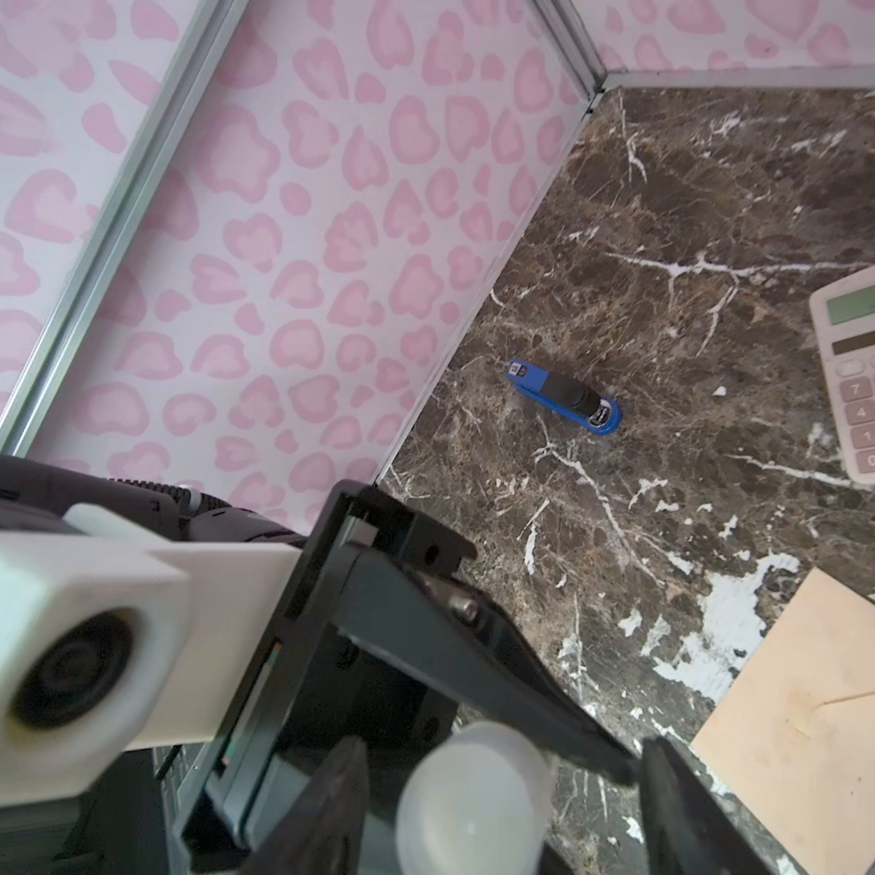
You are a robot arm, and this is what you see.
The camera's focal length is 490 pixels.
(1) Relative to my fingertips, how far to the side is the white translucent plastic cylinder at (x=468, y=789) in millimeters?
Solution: About 5 millimetres left, I think.
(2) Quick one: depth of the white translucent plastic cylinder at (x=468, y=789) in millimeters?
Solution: Close to 91 millimetres.
